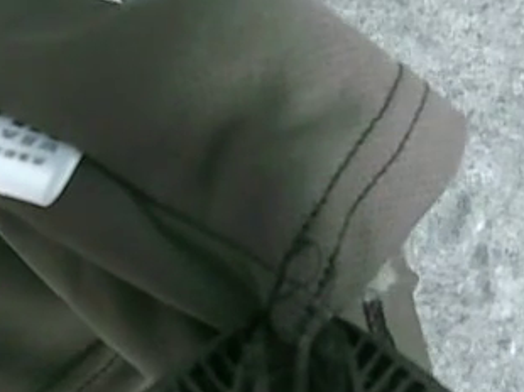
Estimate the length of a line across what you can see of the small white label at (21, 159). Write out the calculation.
Real size ≈ 1.3 cm
Opposite edges: (4, 196), (35, 130)
Size in the image = √((35 - 4)² + (196 - 130)²) = 73 px
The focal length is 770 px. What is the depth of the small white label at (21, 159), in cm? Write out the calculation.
Depth = focal length · real size / size in the image = 770 · 1.3 / 73 = 13.7 cm
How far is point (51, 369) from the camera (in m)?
0.188
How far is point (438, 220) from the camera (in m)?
0.236
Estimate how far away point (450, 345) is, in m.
0.230
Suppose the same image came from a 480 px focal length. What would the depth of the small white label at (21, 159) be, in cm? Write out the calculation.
Depth = focal length · real size / size in the image = 480 · 1.3 / 73 = 8.5 cm
